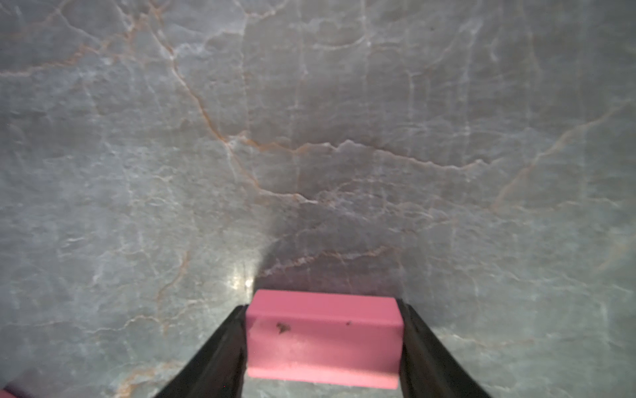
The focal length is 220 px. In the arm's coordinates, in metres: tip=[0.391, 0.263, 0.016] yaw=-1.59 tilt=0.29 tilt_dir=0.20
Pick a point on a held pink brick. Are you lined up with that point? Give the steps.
Held pink brick: pixel (323, 344)
Spot straight below the gripper: (319, 322)
Offset right in the picture ≈ 0.002 m
Offset up in the picture ≈ 0.000 m
Picture right, in the arm's axes = (cos(yaw), sin(yaw)) = (cos(-1.59), sin(-1.59)) = (-0.019, -1.000)
Picture up, in the arm's axes = (-sin(yaw), cos(yaw)) = (1.000, -0.019)
Move = offset right * picture right + offset up * picture up = 0.002 * (-0.019, -1.000) + 0.000 * (1.000, -0.019) = (0.000, -0.002) m
Target = tip + move = (0.391, 0.263) + (0.000, -0.002) = (0.391, 0.261) m
Length of the move = sqrt(0.000^2 + (-0.002)^2) = 0.002 m
Lined up (within 0.02 m)? 0.002 < 0.02, so yes
